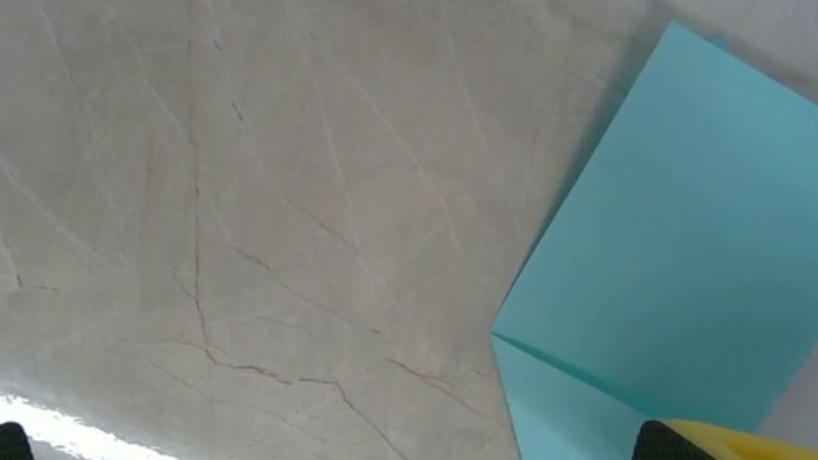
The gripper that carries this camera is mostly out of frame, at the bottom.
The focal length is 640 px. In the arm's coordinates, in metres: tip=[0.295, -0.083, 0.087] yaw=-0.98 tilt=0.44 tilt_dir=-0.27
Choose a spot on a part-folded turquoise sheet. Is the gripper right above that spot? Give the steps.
Part-folded turquoise sheet: at (690, 269)
Spot straight below the gripper: (231, 309)
Gap right in the image ≈ 0.144 m
Gap up in the image ≈ -0.002 m
Image right, in the arm's axes = (cos(yaw), sin(yaw)) = (cos(-0.98), sin(-0.98)) = (0.557, -0.830)
Image up, in the arm's axes = (-sin(yaw), cos(yaw)) = (0.830, 0.557)
Move = gap right × image right + gap up × image up = 0.144 × (0.557, -0.830) + (-0.002) × (0.830, 0.557) = (0.079, -0.121) m
Goal = tip + move = (0.295, -0.083) + (0.079, -0.121) = (0.374, -0.204) m
Length of the move = √(0.079² + (-0.121)²) = 0.145 m
Lined up (within 0.02 m)? 0.145 ≥ 0.02, so no
